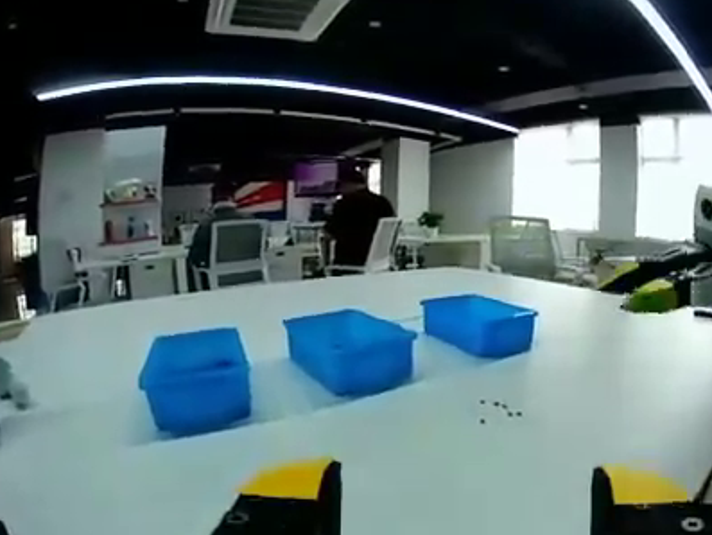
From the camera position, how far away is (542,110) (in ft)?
12.88

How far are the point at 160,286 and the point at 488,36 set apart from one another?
3.41 metres

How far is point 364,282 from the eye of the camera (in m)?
1.13

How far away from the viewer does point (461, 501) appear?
210 mm

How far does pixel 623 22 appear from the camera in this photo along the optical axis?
1.86 m

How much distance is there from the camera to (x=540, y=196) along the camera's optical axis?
417.1 cm

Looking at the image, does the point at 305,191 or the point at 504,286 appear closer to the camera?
the point at 504,286

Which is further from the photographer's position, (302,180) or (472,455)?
(302,180)

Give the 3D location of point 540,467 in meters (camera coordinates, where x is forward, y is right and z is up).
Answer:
(0.231, 0.132, -0.153)

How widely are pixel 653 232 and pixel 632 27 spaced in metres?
2.23

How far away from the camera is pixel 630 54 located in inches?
89.06

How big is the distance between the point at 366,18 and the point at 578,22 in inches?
64.46

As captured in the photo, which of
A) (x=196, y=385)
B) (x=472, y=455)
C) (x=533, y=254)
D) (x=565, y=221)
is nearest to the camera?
(x=472, y=455)

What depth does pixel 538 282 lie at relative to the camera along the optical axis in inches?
41.83

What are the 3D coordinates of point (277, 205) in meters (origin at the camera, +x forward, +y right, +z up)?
(4.705, -1.022, 0.776)

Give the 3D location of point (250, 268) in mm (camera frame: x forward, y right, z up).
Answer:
(2535, -734, 0)

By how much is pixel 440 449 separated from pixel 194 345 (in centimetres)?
35.6

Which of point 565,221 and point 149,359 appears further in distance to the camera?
point 565,221

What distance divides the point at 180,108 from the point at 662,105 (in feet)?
17.67

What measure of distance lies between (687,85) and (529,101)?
184.4cm

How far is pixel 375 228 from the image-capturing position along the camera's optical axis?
239.8cm

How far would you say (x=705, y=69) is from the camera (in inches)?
75.42

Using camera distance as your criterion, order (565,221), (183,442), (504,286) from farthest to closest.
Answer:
(565,221), (504,286), (183,442)
